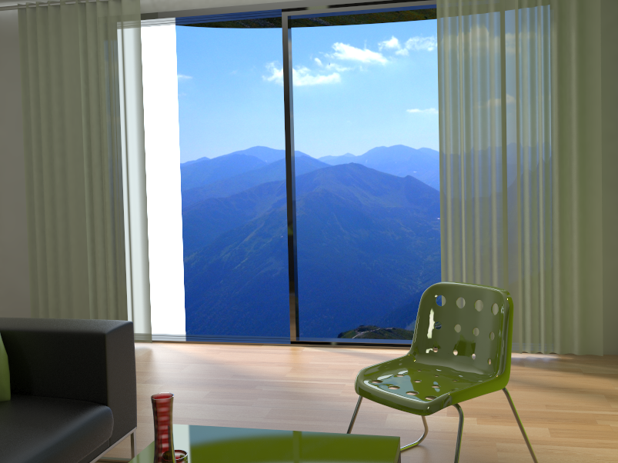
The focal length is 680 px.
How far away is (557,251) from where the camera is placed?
4.43 m

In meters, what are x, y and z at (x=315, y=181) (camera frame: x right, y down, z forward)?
(0.10, -0.82, 11.09)

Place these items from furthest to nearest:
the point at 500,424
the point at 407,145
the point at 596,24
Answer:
the point at 407,145, the point at 596,24, the point at 500,424

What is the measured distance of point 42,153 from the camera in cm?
517

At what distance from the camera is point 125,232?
201 inches

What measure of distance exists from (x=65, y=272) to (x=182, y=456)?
144 inches

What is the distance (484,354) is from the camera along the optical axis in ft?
8.88

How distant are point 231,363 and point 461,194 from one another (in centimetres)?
191

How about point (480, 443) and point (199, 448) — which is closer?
point (199, 448)

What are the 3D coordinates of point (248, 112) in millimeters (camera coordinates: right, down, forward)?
(-984, -1927, 11000)

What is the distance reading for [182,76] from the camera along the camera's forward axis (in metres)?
10.7

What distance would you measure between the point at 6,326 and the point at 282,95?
859 cm

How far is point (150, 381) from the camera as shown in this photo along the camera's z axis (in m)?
4.20

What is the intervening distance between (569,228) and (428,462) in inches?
85.4

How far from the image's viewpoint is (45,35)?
5.13 metres

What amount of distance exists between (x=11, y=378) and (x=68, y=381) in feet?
0.85

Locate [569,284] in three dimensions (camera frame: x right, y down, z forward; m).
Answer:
(1.70, 0.34, 4.46)

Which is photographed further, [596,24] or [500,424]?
[596,24]

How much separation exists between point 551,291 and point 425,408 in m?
2.42

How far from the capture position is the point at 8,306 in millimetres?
5503

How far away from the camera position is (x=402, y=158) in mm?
10865

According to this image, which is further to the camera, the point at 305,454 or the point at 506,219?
the point at 506,219

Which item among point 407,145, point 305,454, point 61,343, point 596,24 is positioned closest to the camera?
point 305,454
